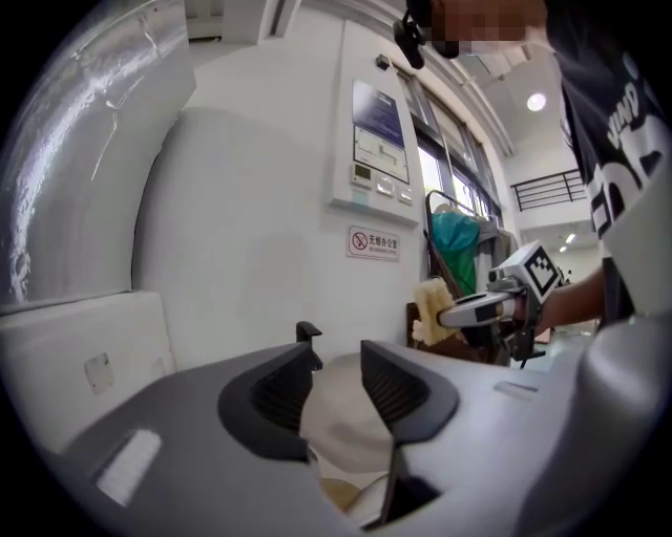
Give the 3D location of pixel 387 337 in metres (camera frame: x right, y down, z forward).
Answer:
(0.207, 0.290, 0.612)

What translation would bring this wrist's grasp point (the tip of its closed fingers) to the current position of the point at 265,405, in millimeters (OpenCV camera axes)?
(-41, 10, -55)

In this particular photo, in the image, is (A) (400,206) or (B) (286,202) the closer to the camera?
(B) (286,202)

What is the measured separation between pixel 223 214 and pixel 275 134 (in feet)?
1.141

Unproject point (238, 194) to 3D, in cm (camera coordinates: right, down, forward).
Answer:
(-29.6, -21.9, 40.3)

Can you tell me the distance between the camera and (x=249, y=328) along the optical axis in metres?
0.404

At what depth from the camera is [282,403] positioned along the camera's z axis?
0.068m

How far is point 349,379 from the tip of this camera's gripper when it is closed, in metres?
0.342

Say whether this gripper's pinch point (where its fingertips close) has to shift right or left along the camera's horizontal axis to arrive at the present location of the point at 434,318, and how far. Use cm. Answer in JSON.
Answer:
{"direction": "right", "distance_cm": 12.2}

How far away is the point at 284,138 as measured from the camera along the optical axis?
1.510 ft

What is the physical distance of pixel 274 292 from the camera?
44.3 cm

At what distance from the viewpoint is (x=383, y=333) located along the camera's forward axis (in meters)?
0.604

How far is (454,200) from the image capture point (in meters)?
0.774

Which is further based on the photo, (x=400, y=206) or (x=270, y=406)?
(x=400, y=206)

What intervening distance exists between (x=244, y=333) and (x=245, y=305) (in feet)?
0.264

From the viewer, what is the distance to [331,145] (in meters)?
0.534

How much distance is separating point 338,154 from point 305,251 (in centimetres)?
37.7

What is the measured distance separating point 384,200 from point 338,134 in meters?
0.323

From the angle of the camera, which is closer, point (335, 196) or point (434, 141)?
point (335, 196)

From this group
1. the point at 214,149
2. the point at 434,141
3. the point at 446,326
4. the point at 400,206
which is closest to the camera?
the point at 446,326

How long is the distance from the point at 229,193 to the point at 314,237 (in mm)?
297

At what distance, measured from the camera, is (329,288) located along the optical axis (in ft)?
1.697

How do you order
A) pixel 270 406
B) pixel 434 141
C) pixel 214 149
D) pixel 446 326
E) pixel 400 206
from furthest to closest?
pixel 434 141
pixel 400 206
pixel 214 149
pixel 446 326
pixel 270 406

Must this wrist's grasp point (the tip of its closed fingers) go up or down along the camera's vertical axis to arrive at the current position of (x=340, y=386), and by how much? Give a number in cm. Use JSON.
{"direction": "down", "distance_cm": 23.9}

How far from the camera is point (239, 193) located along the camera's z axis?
0.405 metres

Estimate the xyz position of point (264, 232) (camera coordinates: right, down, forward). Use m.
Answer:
(-0.218, -0.105, 0.436)

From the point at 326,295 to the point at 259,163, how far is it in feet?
1.602
